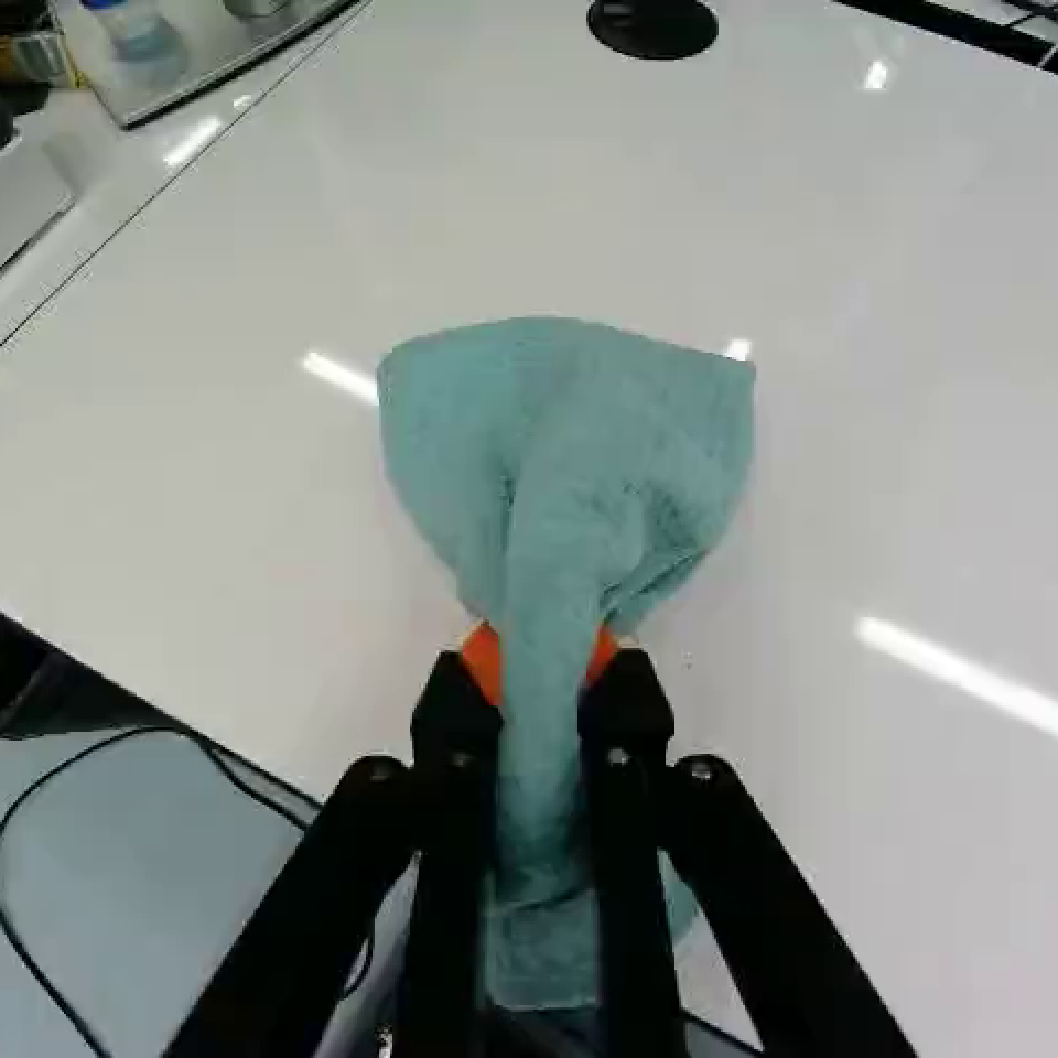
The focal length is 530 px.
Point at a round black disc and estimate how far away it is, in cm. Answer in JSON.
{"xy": [655, 25], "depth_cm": 34.8}
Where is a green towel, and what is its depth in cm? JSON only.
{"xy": [569, 455], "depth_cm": 17.0}
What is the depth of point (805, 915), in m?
0.093
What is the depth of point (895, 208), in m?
0.290
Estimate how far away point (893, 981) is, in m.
0.168
